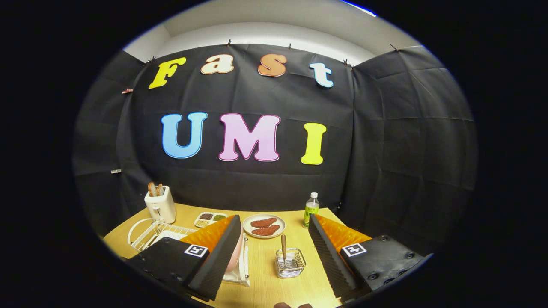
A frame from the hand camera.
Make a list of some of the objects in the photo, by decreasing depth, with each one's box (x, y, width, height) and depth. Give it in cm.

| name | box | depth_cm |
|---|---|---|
| colorful foam letter | [301, 123, 25, 42] | 86.0 |
| colorful foam letter | [310, 62, 24, 26] | 84.0 |
| colorful foam letter | [219, 113, 61, 48] | 77.6 |
| colorful foam letter | [258, 54, 29, 23] | 75.3 |
| colorful foam letter | [200, 54, 34, 20] | 66.6 |
| colorful foam letter | [161, 112, 47, 47] | 65.0 |
| brown steak | [250, 218, 27, 10] | 56.3 |
| seasoning tray | [194, 212, 33, 16] | 54.5 |
| white plate | [242, 214, 44, 25] | 53.9 |
| green plastic bottle | [303, 192, 16, 36] | 53.6 |
| brown steak | [252, 225, 28, 11] | 51.4 |

